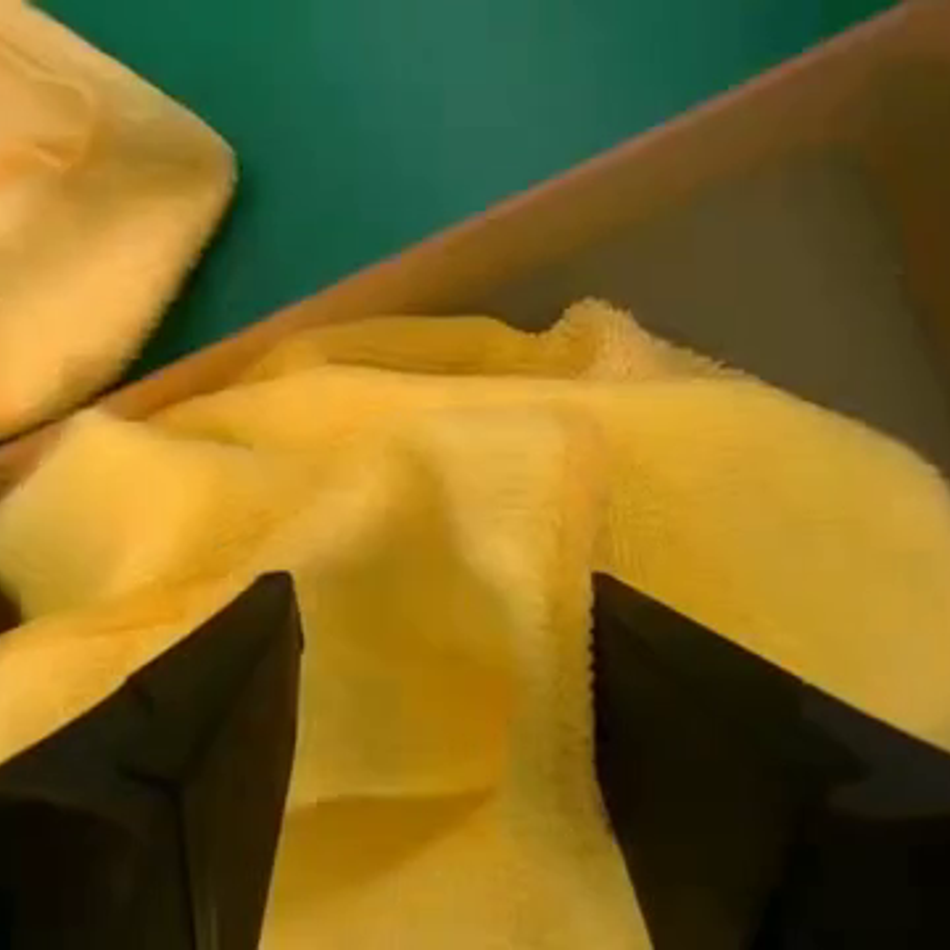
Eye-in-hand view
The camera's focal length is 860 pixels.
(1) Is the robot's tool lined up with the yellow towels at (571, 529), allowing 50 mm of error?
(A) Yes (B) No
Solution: A
